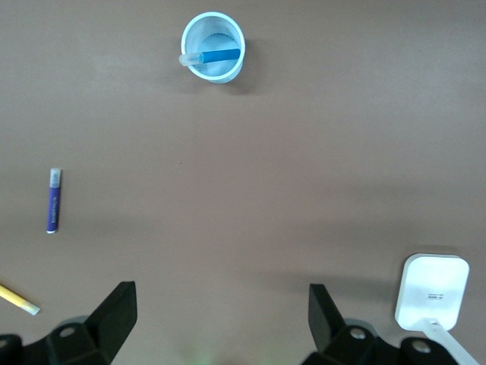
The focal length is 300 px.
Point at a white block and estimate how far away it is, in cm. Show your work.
Location: (433, 293)
Edges: (399, 287), (461, 298)
Apparent size = √((461 − 399)² + (298 − 287)²) = 63 px
Real size ≈ 12.3 cm
Depth = focal length × real size / apparent size = 300 × 12.3 / 63 = 58.6 cm
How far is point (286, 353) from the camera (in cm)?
63.8
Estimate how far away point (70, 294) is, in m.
0.620
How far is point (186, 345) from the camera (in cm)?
64.1
